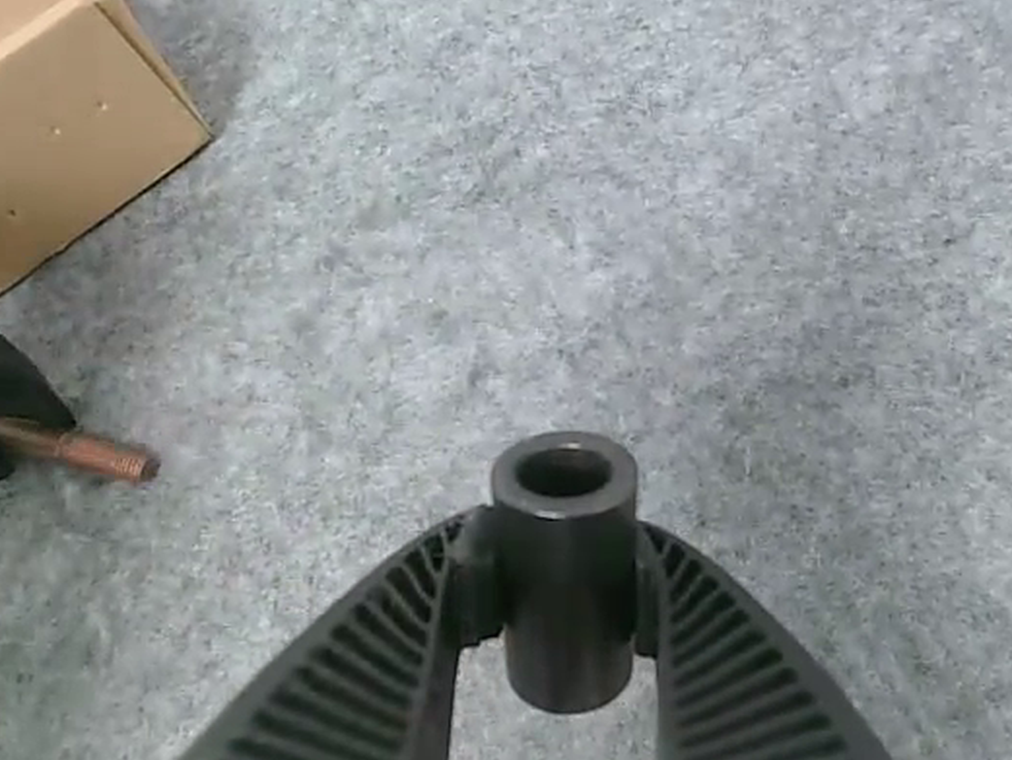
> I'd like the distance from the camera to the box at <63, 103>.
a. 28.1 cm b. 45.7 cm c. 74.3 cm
a
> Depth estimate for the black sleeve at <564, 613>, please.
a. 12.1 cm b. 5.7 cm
a
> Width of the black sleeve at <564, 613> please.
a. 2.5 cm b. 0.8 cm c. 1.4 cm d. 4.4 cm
a
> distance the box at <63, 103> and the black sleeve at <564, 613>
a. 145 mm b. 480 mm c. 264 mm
c
